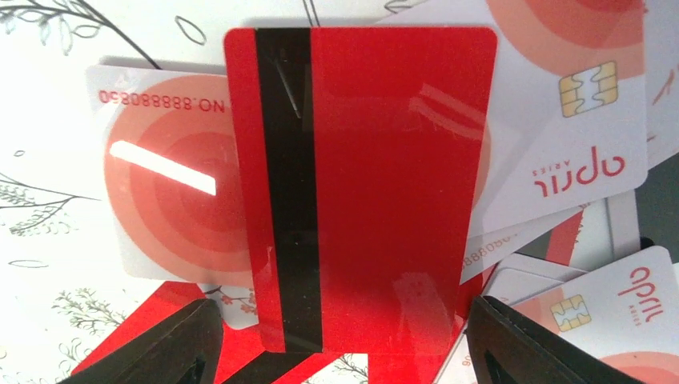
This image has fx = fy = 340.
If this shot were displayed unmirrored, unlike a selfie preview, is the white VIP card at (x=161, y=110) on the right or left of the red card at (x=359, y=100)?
left
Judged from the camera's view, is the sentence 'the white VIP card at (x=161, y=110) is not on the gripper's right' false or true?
true
